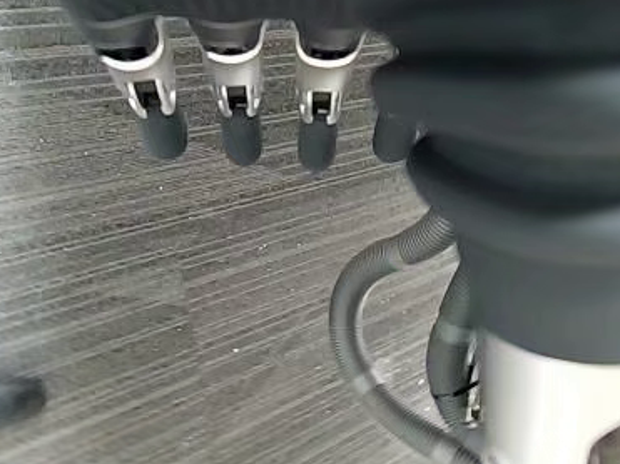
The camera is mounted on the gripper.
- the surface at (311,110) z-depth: 6.6 in
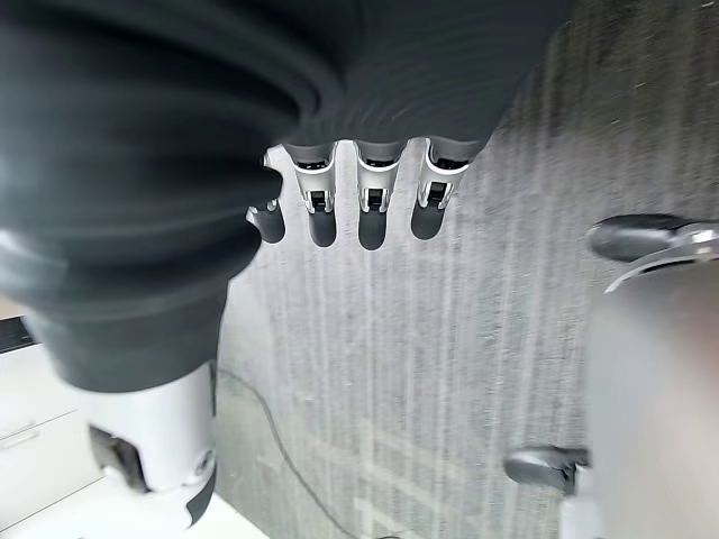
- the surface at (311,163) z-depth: 4.7 in
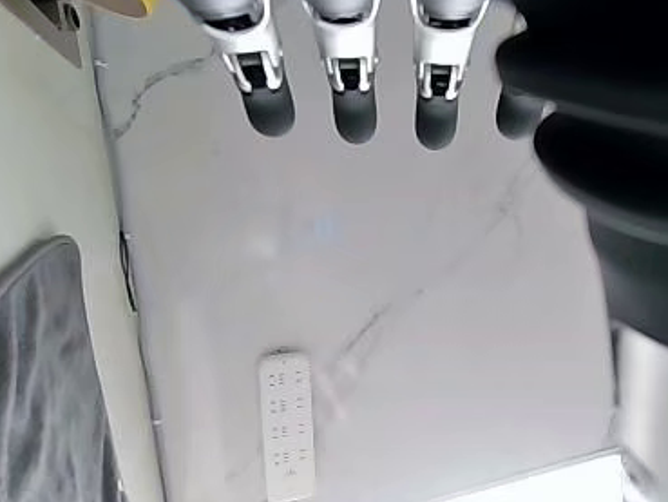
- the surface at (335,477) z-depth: 34.6 in
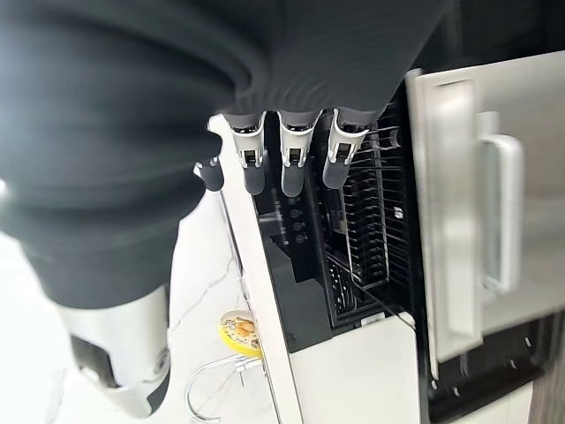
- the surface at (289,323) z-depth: 22.0 in
